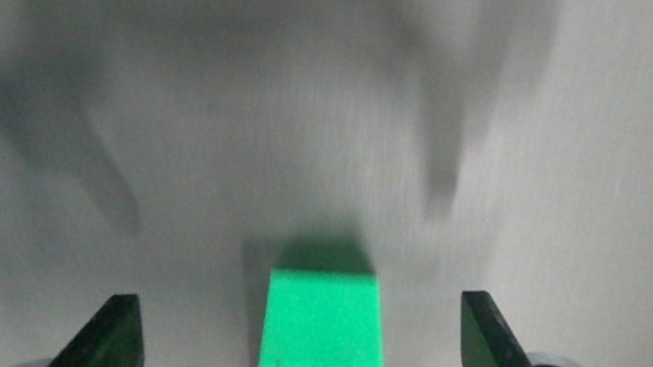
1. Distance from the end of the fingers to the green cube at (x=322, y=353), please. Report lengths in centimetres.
1.1 centimetres.
